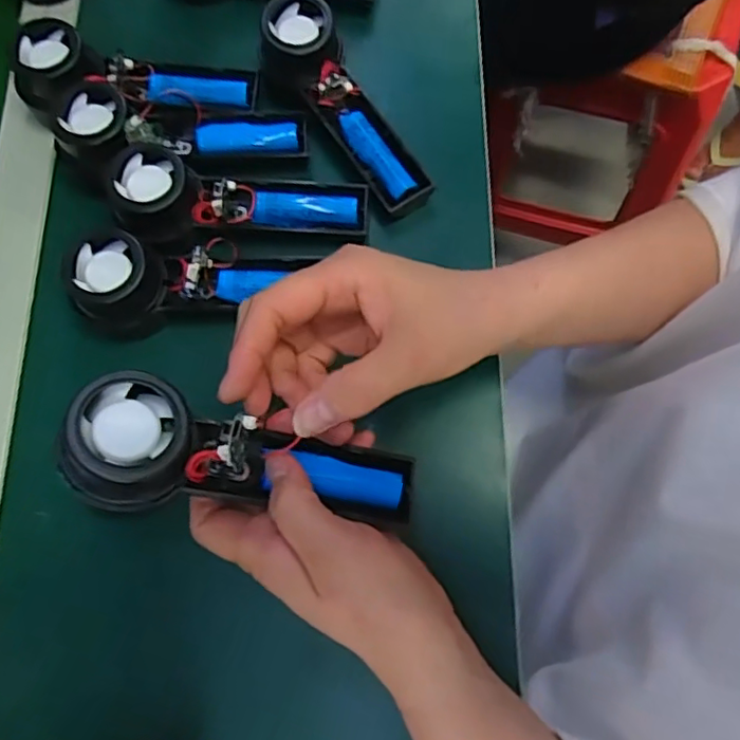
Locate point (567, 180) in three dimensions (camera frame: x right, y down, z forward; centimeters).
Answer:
(38.1, -36.6, 124.4)

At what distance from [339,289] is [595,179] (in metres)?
1.124

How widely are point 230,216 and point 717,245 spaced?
292 mm

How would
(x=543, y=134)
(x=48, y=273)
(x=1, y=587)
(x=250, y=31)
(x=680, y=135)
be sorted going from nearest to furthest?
1. (x=1, y=587)
2. (x=48, y=273)
3. (x=250, y=31)
4. (x=680, y=135)
5. (x=543, y=134)

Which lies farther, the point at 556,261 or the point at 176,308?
the point at 176,308

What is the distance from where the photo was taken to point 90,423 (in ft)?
0.872

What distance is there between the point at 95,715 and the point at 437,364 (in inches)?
10.91

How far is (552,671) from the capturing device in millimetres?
341

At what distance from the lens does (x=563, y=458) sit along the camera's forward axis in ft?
1.318

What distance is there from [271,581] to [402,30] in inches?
16.42

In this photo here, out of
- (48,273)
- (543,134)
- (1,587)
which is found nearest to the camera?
(1,587)

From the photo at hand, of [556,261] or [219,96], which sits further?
[219,96]

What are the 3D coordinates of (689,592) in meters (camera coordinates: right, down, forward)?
(0.131, 0.091, 0.264)

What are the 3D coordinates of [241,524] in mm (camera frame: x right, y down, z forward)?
(-57, 68, 285)

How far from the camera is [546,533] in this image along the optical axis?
15.99 inches

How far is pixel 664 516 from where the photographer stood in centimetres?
28.8

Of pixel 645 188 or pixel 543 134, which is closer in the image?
pixel 645 188

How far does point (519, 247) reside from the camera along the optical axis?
114.4 cm

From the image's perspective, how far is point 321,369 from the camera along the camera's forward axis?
0.326m

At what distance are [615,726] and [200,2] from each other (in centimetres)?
53.1

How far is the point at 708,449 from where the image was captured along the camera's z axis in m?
0.273

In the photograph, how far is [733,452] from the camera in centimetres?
26.2

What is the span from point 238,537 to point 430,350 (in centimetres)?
11.7
